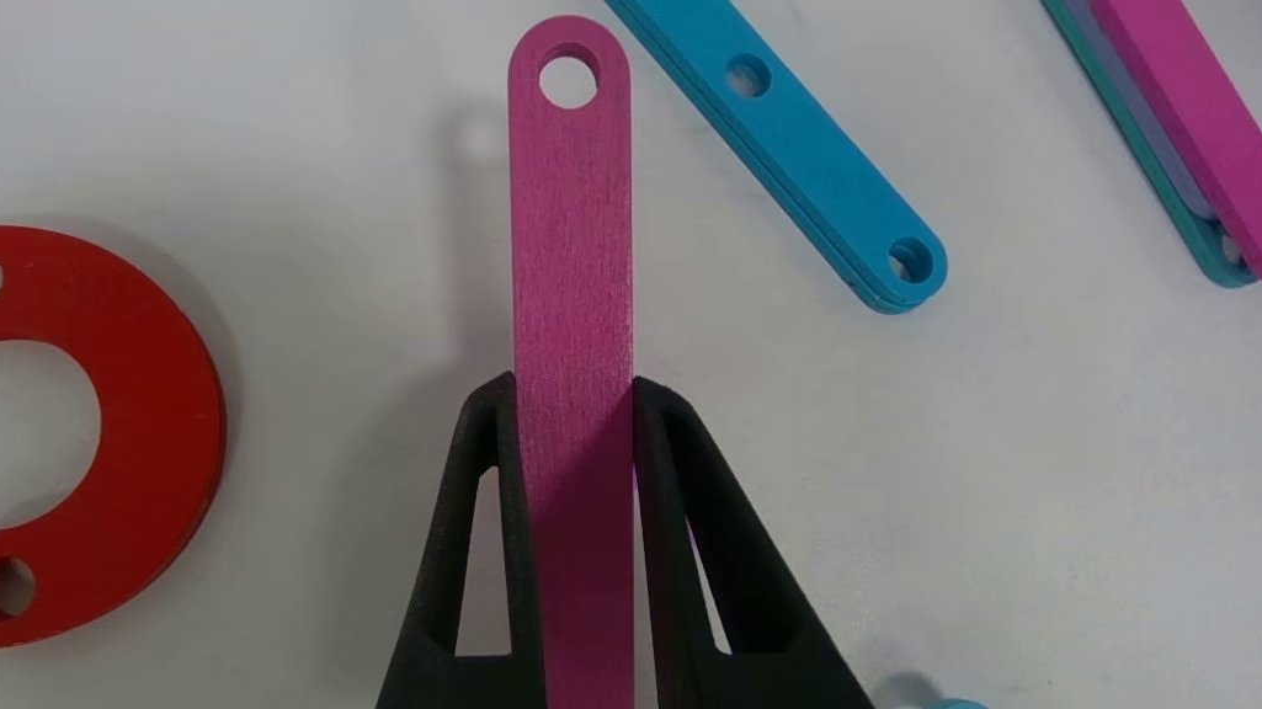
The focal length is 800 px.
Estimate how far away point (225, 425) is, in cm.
13.8
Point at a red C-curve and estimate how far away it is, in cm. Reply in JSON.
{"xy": [132, 420], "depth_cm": 13.3}
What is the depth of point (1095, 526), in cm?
16.6
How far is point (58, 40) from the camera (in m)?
0.15
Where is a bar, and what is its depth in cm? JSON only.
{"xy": [573, 246], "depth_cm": 11.3}
